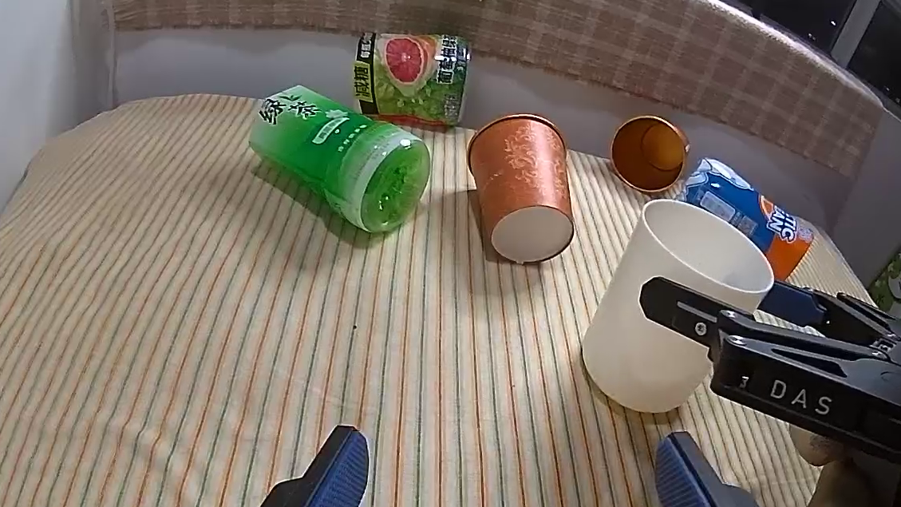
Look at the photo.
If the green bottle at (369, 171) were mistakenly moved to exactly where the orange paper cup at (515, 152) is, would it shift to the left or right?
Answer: right
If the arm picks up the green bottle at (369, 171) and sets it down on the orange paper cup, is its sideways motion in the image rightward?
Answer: yes
